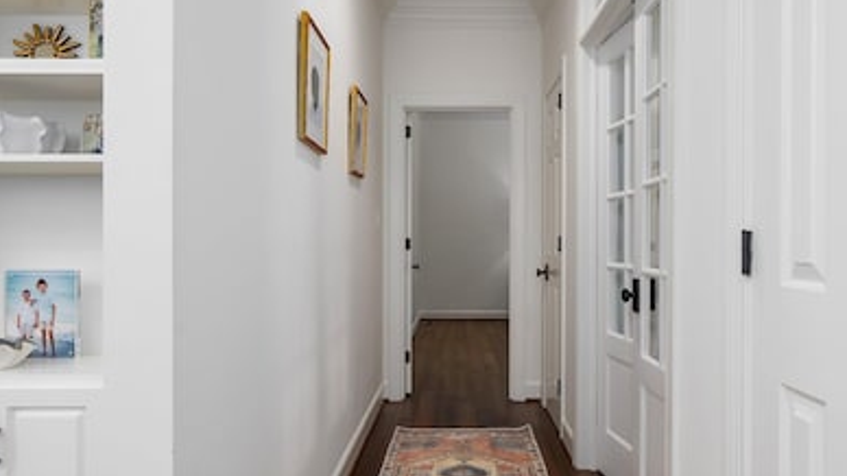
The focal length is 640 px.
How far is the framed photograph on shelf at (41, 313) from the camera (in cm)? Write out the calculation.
Opposite edges: (41, 270), (41, 357)
Actual size ≈ 26.9 cm
Apparent size = 357 - 270 = 87 px
Distance from the camera = focal length * actual size / apparent size = 640 * 26.9 / 87 = 197.9 cm
